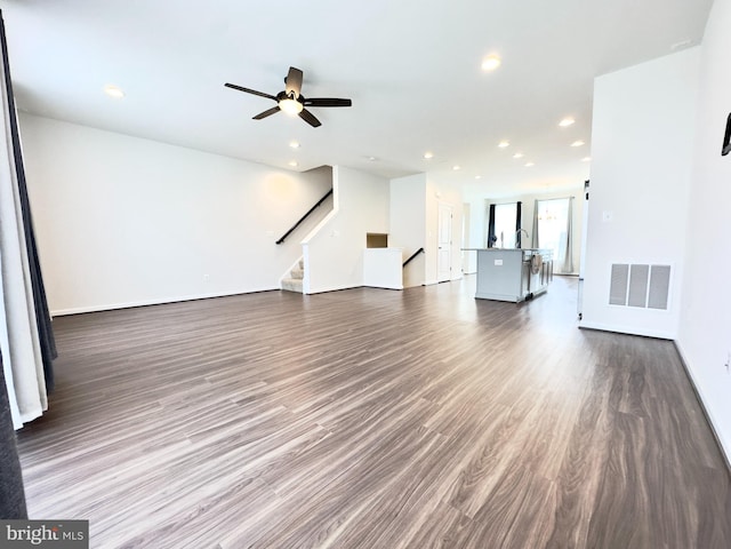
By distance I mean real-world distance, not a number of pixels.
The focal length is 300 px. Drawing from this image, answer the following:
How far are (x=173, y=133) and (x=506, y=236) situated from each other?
1045 centimetres

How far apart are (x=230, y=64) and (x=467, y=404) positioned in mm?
3718

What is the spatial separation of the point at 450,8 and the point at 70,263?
5797 mm

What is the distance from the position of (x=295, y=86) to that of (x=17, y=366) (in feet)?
9.83

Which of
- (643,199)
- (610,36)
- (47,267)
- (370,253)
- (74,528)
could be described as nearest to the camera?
(74,528)

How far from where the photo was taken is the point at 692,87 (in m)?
2.87

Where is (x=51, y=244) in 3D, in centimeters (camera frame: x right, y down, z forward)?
(-451, -43, 434)

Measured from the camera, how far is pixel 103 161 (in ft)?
15.5

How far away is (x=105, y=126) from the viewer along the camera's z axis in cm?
456

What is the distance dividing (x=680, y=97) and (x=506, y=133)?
214 centimetres

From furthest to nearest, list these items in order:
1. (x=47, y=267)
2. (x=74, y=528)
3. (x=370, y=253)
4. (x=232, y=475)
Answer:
(x=370, y=253) → (x=47, y=267) → (x=232, y=475) → (x=74, y=528)

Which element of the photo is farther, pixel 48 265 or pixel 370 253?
pixel 370 253

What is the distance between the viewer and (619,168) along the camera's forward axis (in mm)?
3246

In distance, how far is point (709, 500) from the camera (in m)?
1.20

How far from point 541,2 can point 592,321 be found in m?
3.20

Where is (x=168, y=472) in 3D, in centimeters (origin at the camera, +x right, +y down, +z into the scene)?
(-90, 90, 138)

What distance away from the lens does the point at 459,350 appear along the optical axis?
9.57 feet

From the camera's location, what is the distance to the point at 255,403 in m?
1.98

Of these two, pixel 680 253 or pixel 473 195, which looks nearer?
pixel 680 253

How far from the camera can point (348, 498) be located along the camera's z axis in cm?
123

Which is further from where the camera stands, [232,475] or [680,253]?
[680,253]

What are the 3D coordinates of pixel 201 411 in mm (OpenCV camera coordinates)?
(-1029, 857, 1896)

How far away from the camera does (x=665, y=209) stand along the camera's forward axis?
303cm
